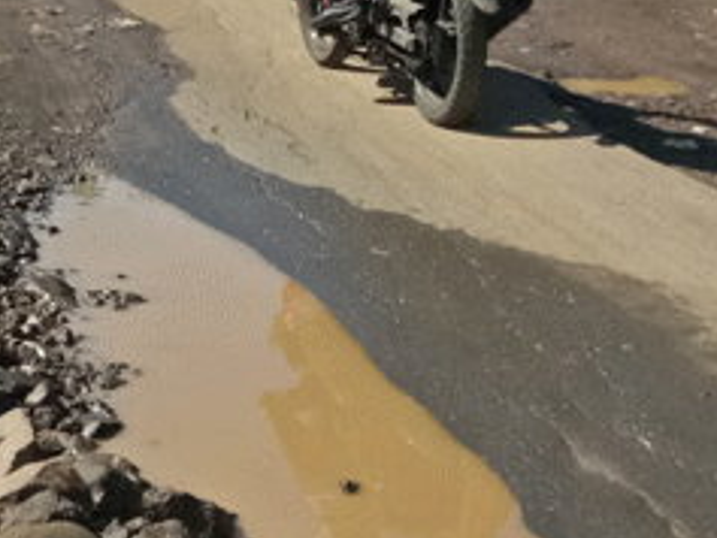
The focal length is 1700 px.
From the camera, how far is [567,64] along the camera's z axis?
9499 mm

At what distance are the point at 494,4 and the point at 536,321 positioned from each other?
2.17m

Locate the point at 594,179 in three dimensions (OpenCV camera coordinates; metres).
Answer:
(0.99, -0.38, 7.13)

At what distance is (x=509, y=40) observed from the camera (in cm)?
990

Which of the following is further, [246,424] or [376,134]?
[376,134]

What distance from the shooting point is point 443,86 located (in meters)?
7.74

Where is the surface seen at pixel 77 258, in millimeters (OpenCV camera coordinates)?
(-1007, -39, 6088)

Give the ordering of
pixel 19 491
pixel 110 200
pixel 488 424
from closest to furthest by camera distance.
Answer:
pixel 19 491
pixel 488 424
pixel 110 200

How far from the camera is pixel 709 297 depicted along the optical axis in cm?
597

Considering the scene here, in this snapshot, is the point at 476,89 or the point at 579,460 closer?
the point at 579,460

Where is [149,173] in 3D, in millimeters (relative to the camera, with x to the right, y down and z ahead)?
(-857, -392, 6975)

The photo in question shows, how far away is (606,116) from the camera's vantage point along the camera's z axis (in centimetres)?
827

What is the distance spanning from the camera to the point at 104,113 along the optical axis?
7694mm

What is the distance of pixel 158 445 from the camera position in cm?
487

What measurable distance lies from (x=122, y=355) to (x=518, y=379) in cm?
125

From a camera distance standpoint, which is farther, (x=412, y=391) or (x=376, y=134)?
(x=376, y=134)

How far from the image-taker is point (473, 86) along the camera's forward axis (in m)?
7.53

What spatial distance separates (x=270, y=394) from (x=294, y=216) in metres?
1.48

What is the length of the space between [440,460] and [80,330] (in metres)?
1.36

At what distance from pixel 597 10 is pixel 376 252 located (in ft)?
17.7

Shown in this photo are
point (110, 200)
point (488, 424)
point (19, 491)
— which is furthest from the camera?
point (110, 200)

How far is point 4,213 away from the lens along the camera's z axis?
6386 mm

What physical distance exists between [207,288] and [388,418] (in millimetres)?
1120
